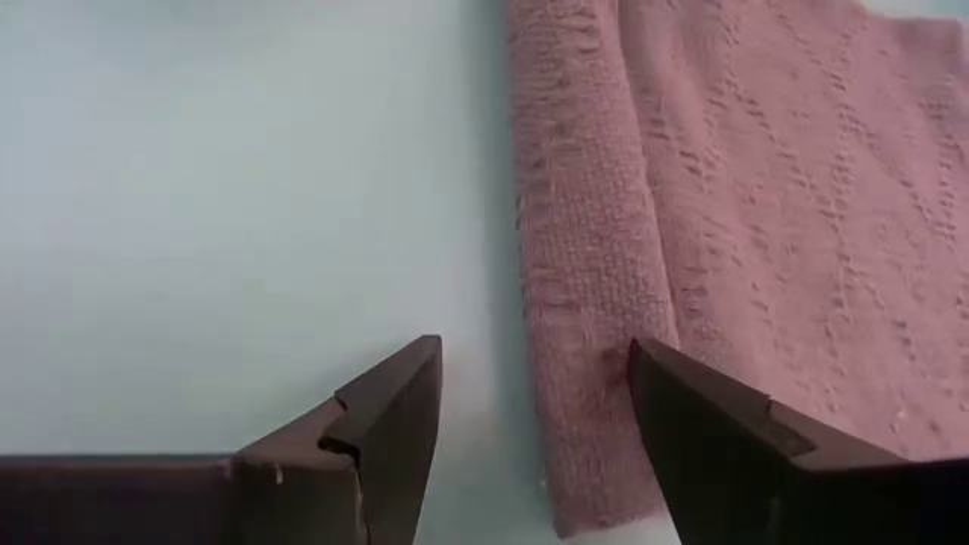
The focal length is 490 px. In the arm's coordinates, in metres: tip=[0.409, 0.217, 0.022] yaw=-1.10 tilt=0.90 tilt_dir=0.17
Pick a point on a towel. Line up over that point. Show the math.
Towel: pixel (727, 227)
Spot straight below the gripper: (522, 366)
Gap right in the picture ≈ 0.064 m
Gap up in the picture ≈ 0.047 m
Picture right, in the arm's axes = (cos(yaw), sin(yaw)) = (cos(-1.10), sin(-1.10)) = (0.454, -0.891)
Picture up, in the arm's axes = (-sin(yaw), cos(yaw)) = (0.891, 0.454)
Move = gap right × picture right + gap up × picture up = 0.064 × (0.454, -0.891) + 0.047 × (0.891, 0.454) = (0.071, -0.036) m
Goal = tip + move = (0.409, 0.217) + (0.071, -0.036) = (0.480, 0.181) m
Length of the move = √(0.071² + (-0.036)²) = 0.080 m
Lined up to begin with (within 0.02 m)? 0.080 ≥ 0.02, so no
